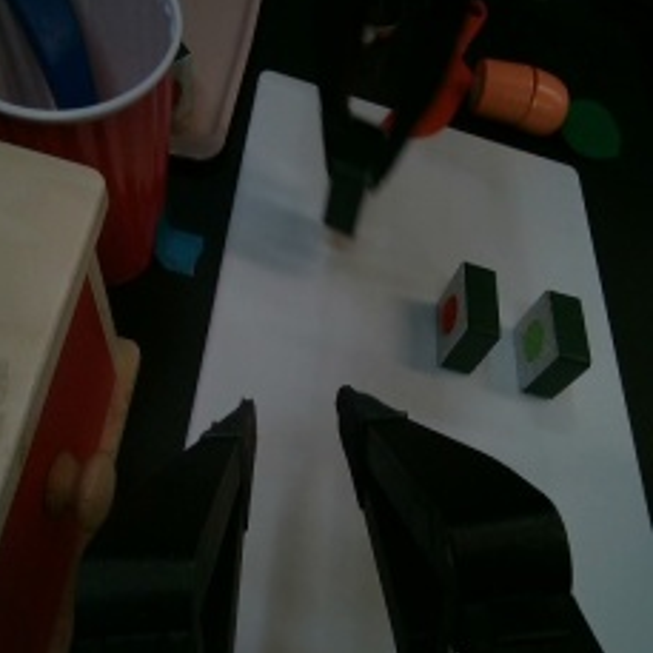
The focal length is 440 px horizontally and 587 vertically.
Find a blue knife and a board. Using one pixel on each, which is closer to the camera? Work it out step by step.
Blue knife: pixel (52, 47), depth ≈ 20.0 cm
Board: pixel (352, 374), depth ≈ 25.5 cm
Comparison: 20.0 < 25.5
Closer: blue knife
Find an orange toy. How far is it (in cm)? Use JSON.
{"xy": [517, 89], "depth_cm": 34.2}
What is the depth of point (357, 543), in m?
0.22
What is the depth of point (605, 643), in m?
0.22
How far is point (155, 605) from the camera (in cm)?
6.9
